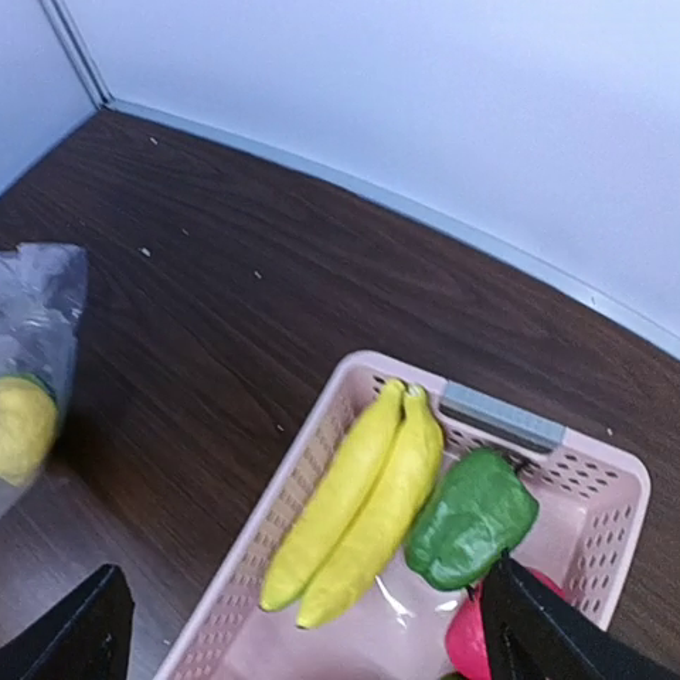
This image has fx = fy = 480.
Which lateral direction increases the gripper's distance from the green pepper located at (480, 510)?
left
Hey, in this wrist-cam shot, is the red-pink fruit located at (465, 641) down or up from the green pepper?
down
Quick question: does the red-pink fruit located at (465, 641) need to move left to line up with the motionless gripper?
yes
